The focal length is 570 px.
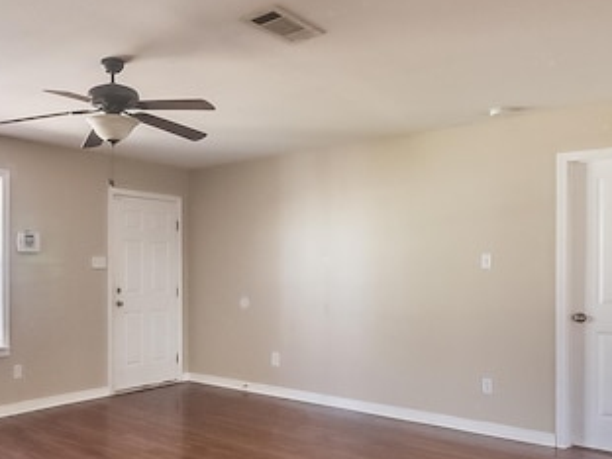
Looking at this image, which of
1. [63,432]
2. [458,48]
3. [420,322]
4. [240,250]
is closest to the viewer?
[458,48]

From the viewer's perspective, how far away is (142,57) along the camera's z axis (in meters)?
3.12

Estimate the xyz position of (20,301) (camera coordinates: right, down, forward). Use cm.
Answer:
(-257, 64, 474)

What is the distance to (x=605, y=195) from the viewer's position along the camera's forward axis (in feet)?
14.7

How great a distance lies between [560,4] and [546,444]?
3.09 metres

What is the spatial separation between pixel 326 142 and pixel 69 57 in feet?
9.24

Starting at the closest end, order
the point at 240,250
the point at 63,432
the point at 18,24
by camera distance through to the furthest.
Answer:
the point at 18,24 < the point at 63,432 < the point at 240,250

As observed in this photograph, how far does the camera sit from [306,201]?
576cm

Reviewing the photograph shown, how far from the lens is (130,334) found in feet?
18.9

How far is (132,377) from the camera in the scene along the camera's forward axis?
5.72 m

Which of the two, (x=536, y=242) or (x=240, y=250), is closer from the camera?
(x=536, y=242)

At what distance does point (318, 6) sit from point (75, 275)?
371 cm

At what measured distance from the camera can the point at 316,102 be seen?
13.6ft

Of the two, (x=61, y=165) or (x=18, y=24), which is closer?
(x=18, y=24)

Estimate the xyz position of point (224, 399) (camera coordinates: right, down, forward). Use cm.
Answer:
(-83, 170, 553)

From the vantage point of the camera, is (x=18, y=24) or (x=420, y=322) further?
(x=420, y=322)

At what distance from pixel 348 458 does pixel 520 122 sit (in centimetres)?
280

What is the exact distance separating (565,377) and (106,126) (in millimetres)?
3623

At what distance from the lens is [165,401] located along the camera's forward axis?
17.5 ft

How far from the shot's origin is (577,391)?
4450 millimetres

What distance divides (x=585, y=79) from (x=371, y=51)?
1.47 m

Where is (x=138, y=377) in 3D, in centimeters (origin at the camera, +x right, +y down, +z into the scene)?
(-181, 159, 580)

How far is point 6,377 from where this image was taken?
4.58m
